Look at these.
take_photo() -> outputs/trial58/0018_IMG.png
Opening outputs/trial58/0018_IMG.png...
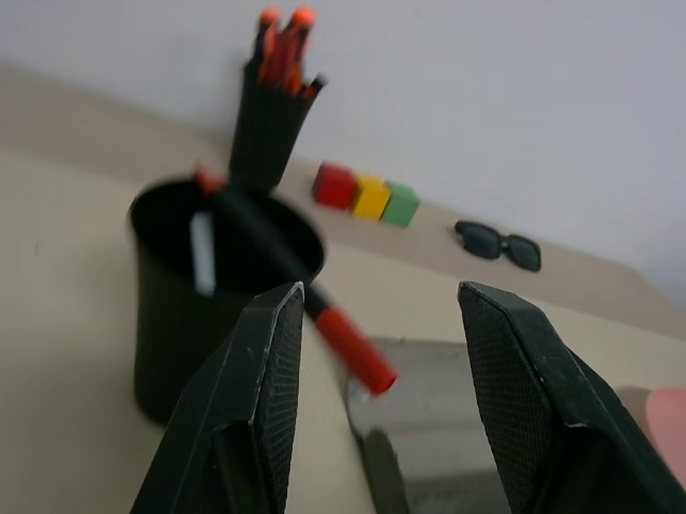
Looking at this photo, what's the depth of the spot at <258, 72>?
40.1 cm

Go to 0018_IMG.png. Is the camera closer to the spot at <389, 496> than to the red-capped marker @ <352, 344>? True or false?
False

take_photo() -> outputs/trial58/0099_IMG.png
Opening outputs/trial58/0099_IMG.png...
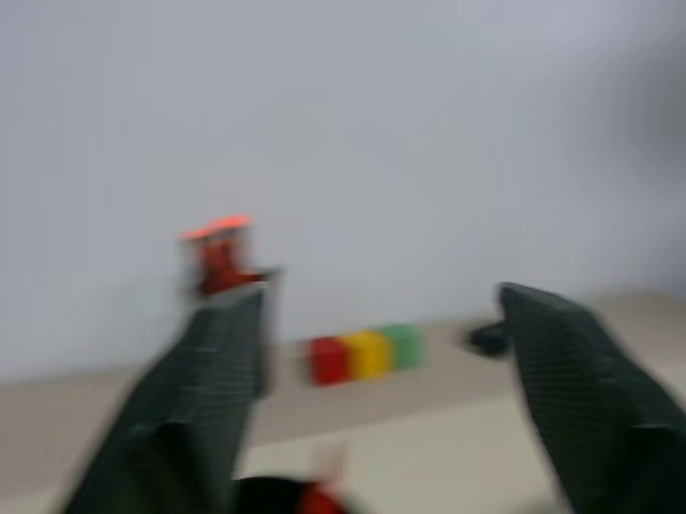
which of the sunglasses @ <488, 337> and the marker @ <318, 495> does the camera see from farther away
The sunglasses

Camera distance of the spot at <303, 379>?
46.0 cm

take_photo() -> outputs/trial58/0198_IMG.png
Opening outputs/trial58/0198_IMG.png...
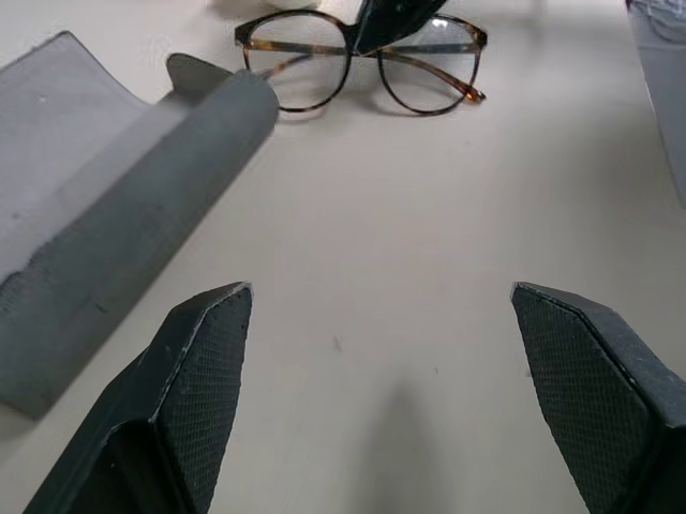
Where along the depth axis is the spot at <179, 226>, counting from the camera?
15.7 cm

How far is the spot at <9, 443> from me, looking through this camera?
12.0 cm

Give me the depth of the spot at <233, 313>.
9.0 cm

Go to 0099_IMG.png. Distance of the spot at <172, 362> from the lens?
6.6 cm

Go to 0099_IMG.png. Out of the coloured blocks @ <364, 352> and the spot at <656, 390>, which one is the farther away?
The coloured blocks @ <364, 352>

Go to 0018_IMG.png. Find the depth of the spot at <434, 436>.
27.4 cm

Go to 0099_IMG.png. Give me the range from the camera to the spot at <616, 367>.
6.5 cm

